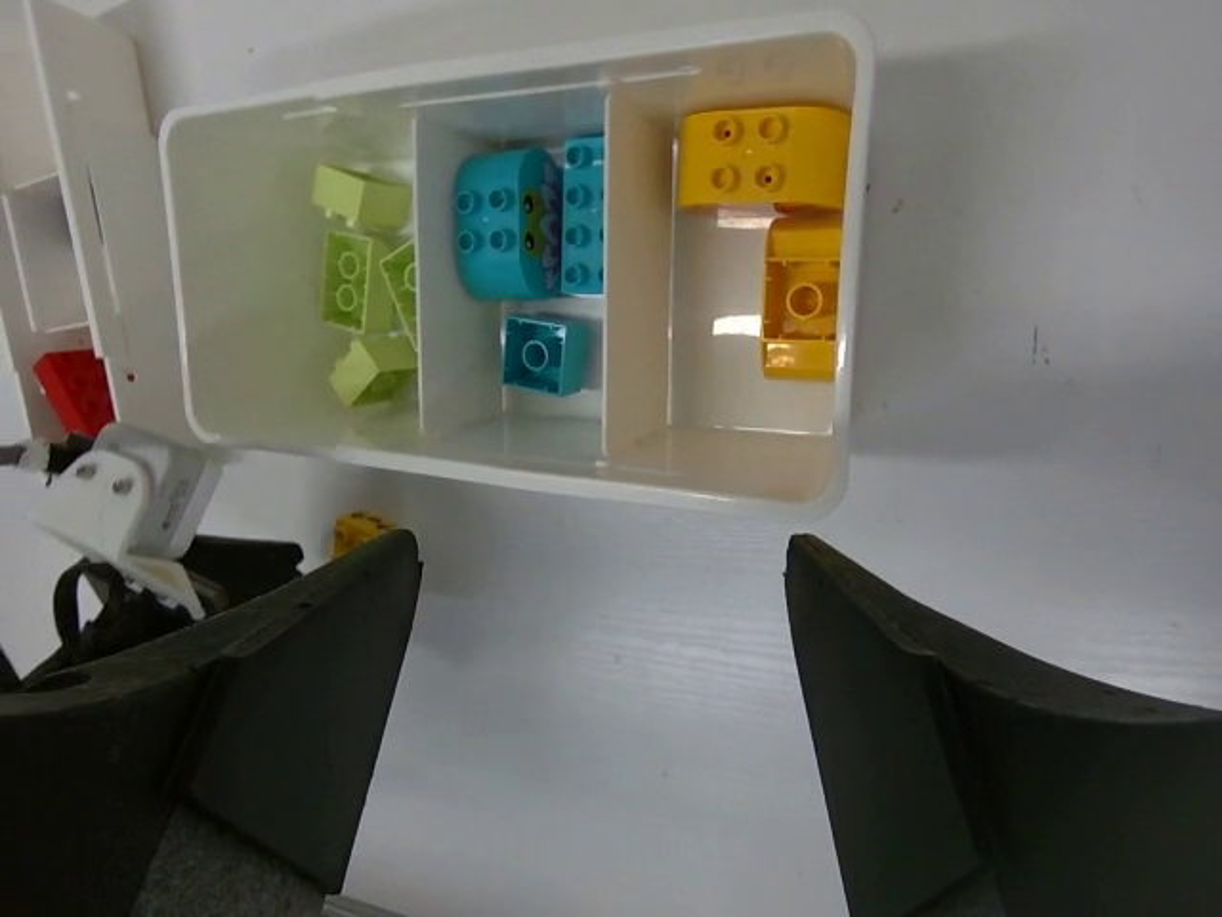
Query: From the camera's perspective, is 'to the left of the cyan lego seen at (506,191)' a wrong description of where the yellow lego seen at (745,157) is?
Result: yes
Query: If the aim is to nudge the cyan lego seen at (506,191) so it ends up nearer the yellow lego seen at (745,157), should the gripper contact the cyan lego seen at (506,191) on its left or right side from the camera's perspective?
Result: left
